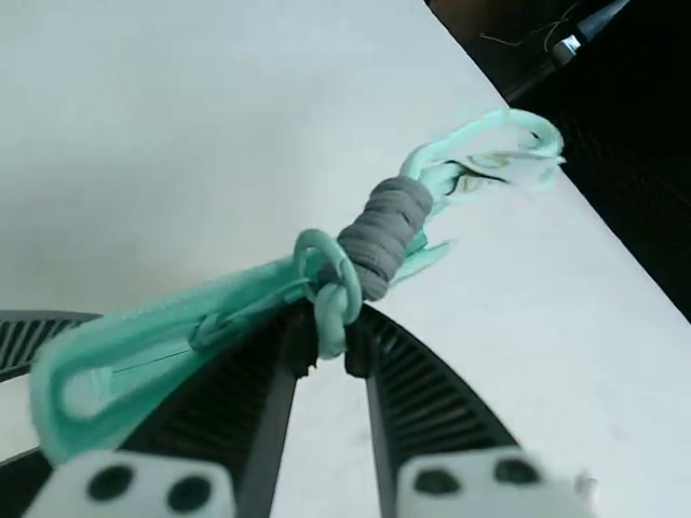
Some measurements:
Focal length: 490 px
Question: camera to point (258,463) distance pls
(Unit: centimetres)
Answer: roughly 8.8 cm

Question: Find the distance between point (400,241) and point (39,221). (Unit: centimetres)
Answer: roughly 26.9 cm

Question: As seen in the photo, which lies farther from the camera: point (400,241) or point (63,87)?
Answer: point (63,87)

